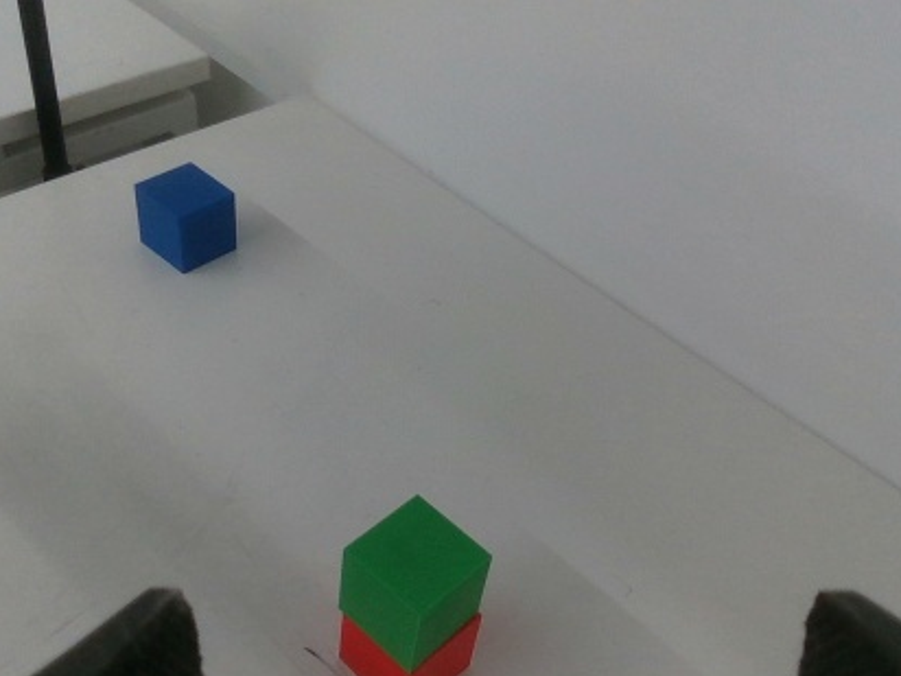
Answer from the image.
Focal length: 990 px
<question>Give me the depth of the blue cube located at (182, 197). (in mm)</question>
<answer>The depth is 708 millimetres.</answer>
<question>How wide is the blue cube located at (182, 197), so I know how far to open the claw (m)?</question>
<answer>Close to 0.076 metres.</answer>
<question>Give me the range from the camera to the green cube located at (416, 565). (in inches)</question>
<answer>The depth is 17.5 inches.</answer>
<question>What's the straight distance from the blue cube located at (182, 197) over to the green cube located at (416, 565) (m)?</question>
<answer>Looks like 0.383 metres.</answer>
